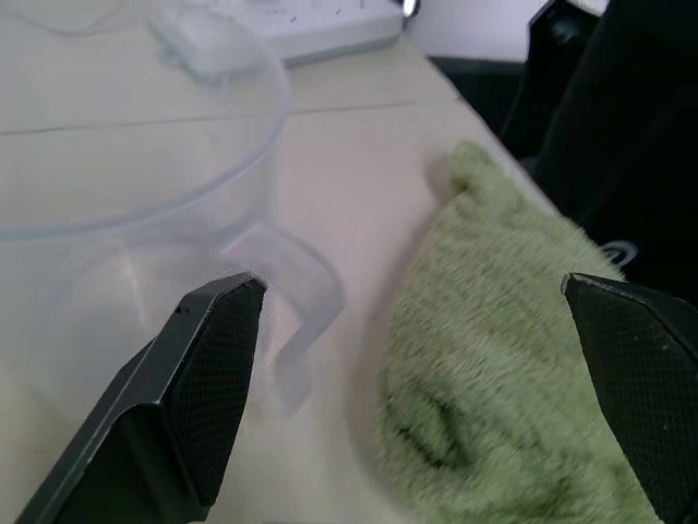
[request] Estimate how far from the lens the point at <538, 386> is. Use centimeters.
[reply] About 13.9 cm from the camera.
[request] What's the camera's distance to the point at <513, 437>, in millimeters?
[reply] About 131 mm.
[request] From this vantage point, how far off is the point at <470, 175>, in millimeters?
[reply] That's 224 mm.
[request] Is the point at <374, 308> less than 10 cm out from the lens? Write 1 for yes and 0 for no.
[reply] 0
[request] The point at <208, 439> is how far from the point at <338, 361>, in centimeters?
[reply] ~10.5 cm
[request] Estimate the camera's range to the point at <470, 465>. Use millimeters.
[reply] Close to 128 mm.
